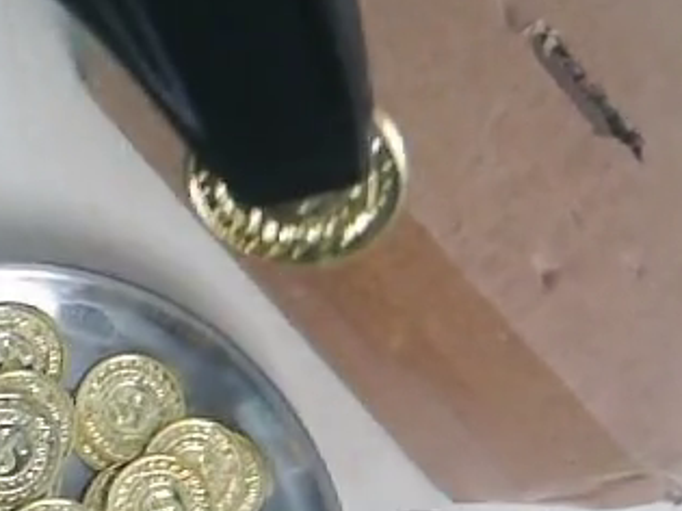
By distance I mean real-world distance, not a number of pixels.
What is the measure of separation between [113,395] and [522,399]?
0.406 feet

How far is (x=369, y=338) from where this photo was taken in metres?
0.320

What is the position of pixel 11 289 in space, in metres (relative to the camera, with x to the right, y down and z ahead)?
(-0.100, 0.010, 0.316)

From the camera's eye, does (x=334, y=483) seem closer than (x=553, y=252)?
No

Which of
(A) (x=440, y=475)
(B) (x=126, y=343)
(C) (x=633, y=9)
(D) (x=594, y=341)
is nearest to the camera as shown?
(D) (x=594, y=341)

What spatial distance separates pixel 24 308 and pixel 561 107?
0.165 meters

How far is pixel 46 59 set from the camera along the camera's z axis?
34.7 centimetres

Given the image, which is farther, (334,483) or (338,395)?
(338,395)

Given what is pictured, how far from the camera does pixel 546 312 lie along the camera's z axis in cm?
27.3

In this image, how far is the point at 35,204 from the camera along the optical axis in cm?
33.4

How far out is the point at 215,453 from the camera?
0.329 meters

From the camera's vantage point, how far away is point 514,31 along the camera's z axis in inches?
11.41

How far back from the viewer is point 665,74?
30.5 centimetres

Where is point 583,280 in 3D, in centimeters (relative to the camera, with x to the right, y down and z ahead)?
(6.1, 0.7, 27.9)

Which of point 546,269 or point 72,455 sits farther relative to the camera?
point 72,455

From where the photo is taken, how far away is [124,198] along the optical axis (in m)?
0.346

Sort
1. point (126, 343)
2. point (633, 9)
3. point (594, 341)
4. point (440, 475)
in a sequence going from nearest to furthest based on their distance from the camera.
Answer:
point (594, 341) → point (633, 9) → point (126, 343) → point (440, 475)

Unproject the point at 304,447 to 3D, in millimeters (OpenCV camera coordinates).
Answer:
(-12, 61, 337)

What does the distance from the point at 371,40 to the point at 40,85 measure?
12.7 centimetres

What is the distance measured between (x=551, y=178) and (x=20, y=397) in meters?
0.163

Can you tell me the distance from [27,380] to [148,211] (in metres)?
0.070

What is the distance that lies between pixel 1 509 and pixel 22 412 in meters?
0.029

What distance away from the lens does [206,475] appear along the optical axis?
0.326m
